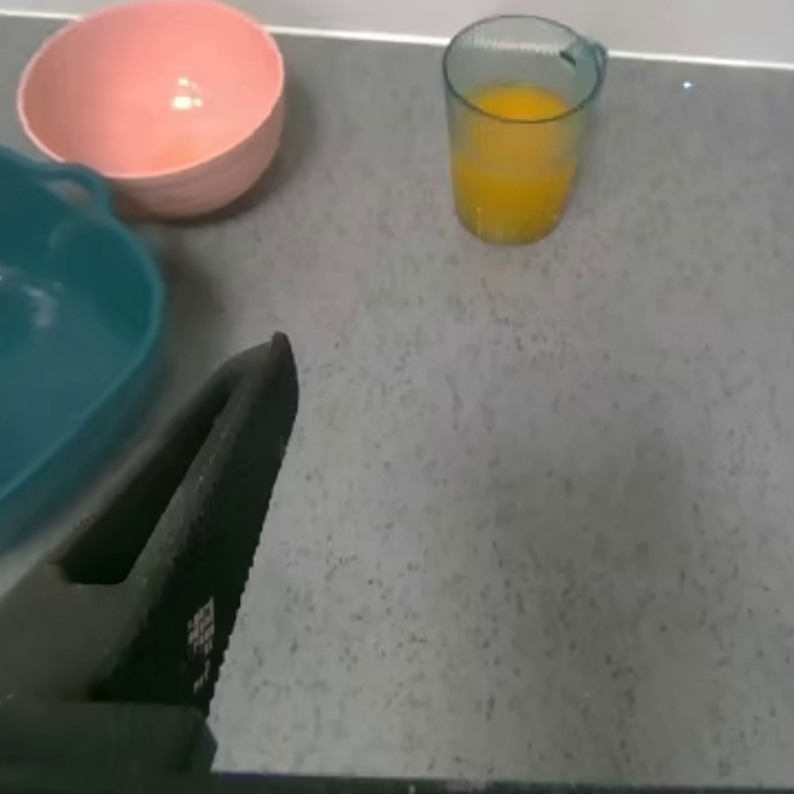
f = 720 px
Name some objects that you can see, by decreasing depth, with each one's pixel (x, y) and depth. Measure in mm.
- pink bowl: [179, 104], 470 mm
- glass of orange juice: [521, 89], 420 mm

